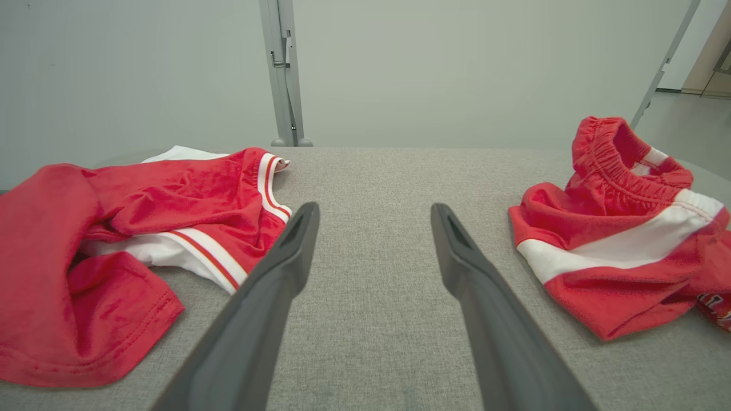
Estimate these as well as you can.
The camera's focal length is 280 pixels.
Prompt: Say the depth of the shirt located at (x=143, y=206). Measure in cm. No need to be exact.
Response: About 22 cm

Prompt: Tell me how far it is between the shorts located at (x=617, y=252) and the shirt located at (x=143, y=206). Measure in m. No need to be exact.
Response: About 0.35 m

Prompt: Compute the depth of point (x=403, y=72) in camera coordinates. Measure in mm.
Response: About 656 mm

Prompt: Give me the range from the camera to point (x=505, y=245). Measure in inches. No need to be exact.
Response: About 10 in

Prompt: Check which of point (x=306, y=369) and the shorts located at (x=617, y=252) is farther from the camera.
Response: The shorts located at (x=617, y=252)

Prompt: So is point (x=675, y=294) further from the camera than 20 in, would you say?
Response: No

